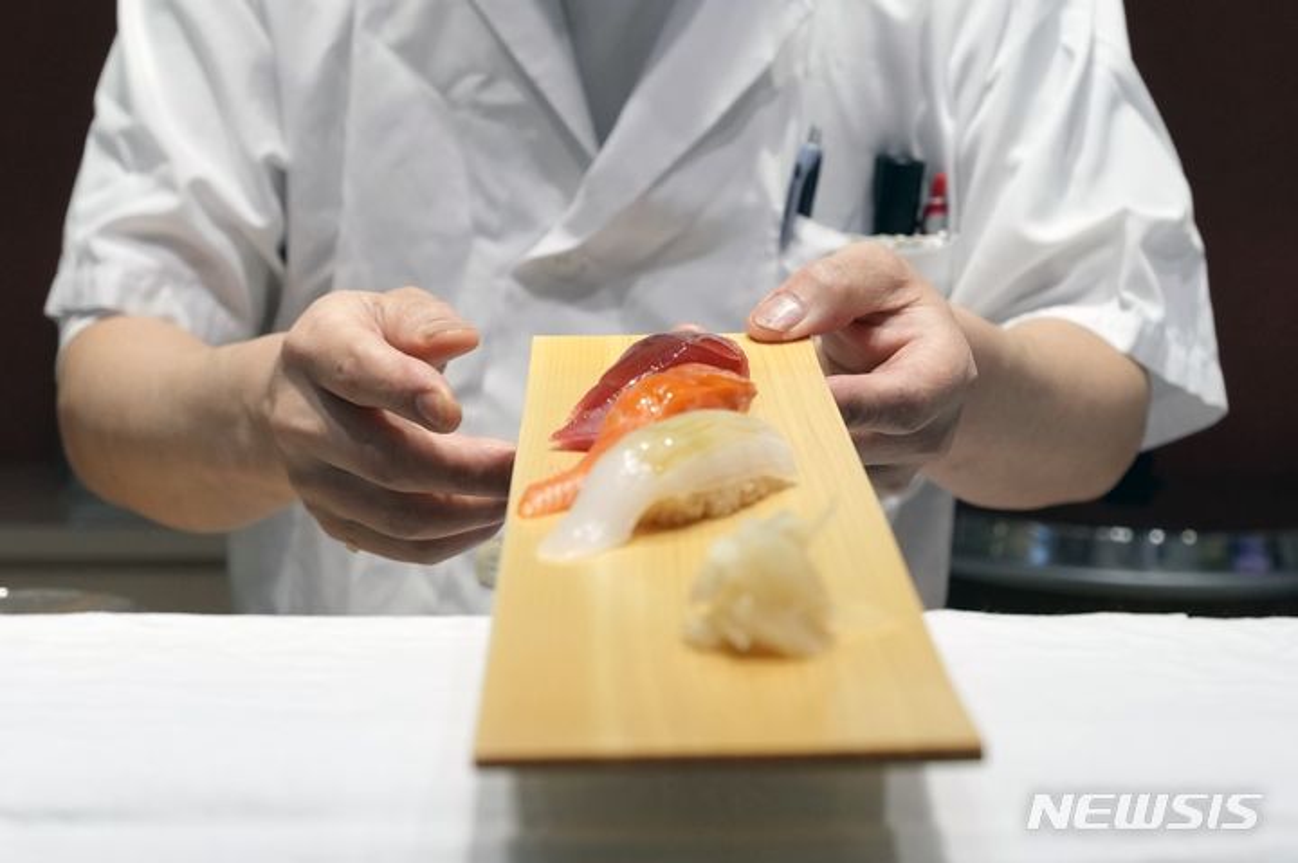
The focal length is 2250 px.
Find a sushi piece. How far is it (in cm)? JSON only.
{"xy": [673, 480], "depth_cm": 66.6}
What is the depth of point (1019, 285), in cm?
109.5
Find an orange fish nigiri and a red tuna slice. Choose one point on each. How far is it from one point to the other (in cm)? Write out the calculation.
Orange fish nigiri: pixel (637, 415), depth ≈ 72.8 cm
Red tuna slice: pixel (639, 368), depth ≈ 77.1 cm
Gap across the image ≈ 1.6 cm
Depth gap = 77.1 - 72.8 = 4.3 cm
Total distance = sqrt(gap across the image^2 + depth gap^2) = sqrt(1.6^2 + 4.3^2) = 4.6 cm
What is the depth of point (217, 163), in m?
1.06
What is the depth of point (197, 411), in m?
1.01
